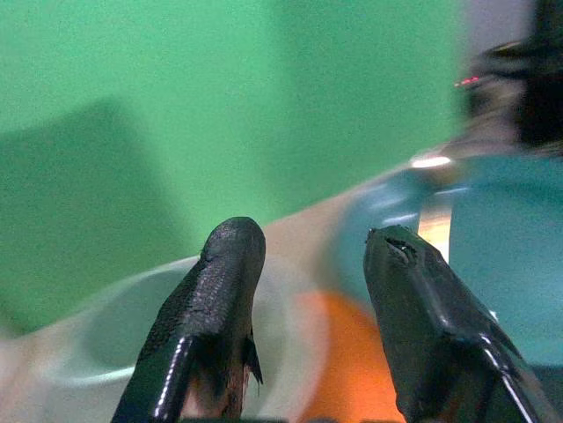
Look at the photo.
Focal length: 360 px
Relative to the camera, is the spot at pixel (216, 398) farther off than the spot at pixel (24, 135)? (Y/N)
N
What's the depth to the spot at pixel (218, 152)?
36 centimeters
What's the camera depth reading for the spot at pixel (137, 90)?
31 centimeters
